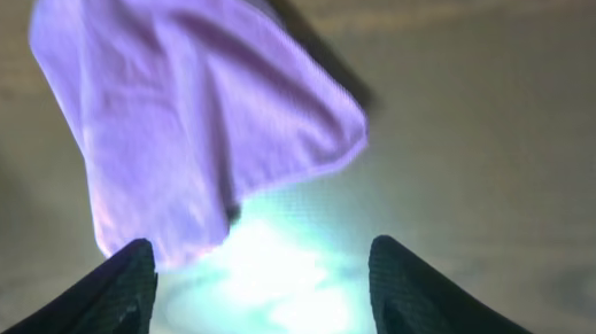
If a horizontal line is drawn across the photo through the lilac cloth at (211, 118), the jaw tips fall below it.
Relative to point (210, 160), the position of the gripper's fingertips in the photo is lower.
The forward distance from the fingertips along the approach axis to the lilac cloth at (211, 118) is 21 cm.
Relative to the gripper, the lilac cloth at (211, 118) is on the left.
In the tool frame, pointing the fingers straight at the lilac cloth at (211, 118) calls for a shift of 4 cm to the left and 5 cm down.
